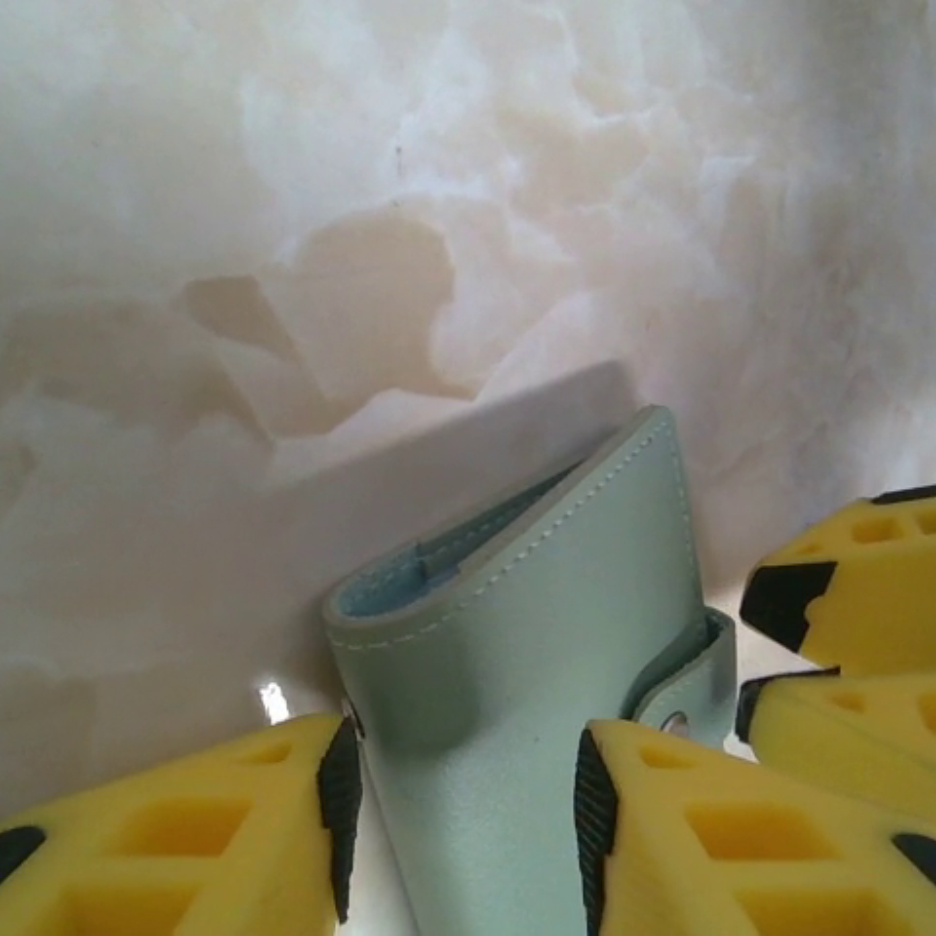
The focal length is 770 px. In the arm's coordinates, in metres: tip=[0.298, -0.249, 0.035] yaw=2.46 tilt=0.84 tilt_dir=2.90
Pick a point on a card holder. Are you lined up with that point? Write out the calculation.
Card holder: pixel (548, 613)
Spot straight below the gripper: (447, 744)
Offset right in the picture: about 0.020 m
Offset up in the picture: about 0.012 m
Picture right, in the arm's axes = (cos(yaw), sin(yaw)) = (cos(2.46), sin(2.46)) = (-0.777, 0.630)
Picture up, in the arm's axes = (-sin(yaw), cos(yaw)) = (-0.630, -0.777)
Move = offset right * picture right + offset up * picture up = 0.020 * (-0.777, 0.630) + 0.012 * (-0.630, -0.777) = (-0.023, 0.003) m
New position = tip + move = (0.298, -0.249) + (-0.023, 0.003) = (0.275, -0.246) m
Distance to move = sqrt((-0.023)^2 + 0.003^2) = 0.023 m
Lined up (within 0.02 m)? 0.023 >= 0.02, so no
